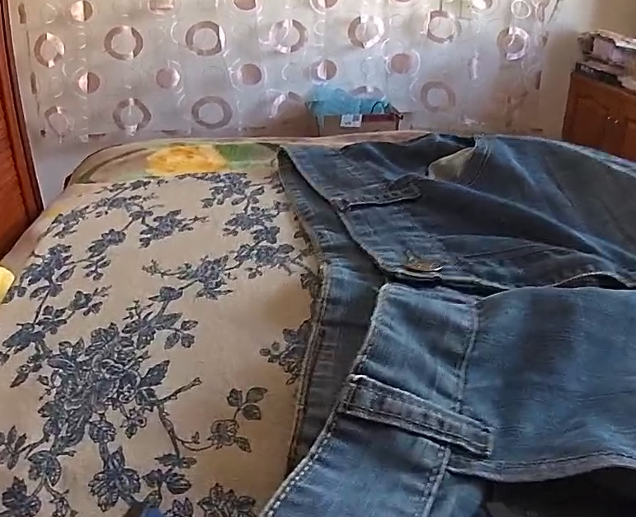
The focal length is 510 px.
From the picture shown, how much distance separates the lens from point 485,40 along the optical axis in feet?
6.359

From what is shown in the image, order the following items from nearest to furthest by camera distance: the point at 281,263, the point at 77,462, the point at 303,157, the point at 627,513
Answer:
1. the point at 627,513
2. the point at 77,462
3. the point at 281,263
4. the point at 303,157

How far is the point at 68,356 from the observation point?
224 millimetres

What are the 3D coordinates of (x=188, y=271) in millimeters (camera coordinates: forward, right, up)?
(292, -75, -6)

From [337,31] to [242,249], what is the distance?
1861mm

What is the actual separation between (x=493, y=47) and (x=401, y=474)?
218.2 cm

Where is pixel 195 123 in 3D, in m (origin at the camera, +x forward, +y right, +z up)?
(2.022, -0.498, 0.576)

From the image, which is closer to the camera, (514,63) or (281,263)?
(281,263)

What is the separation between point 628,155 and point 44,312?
2.091m

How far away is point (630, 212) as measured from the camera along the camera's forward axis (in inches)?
13.30

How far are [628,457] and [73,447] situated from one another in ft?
0.668

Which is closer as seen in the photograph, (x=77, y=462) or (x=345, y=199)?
(x=77, y=462)

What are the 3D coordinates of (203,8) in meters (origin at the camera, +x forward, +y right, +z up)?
(1.798, -0.435, 1.006)

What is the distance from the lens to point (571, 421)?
0.569 feet

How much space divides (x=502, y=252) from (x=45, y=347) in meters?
0.259

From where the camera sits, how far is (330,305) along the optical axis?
0.789 ft

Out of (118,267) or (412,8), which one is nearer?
(118,267)

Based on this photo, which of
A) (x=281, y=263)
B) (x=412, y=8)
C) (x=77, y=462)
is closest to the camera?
(x=77, y=462)

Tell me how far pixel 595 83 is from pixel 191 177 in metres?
2.097

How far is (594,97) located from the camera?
6.311 feet

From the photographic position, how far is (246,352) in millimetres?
227

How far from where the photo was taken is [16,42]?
170.8cm

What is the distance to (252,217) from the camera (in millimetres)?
353
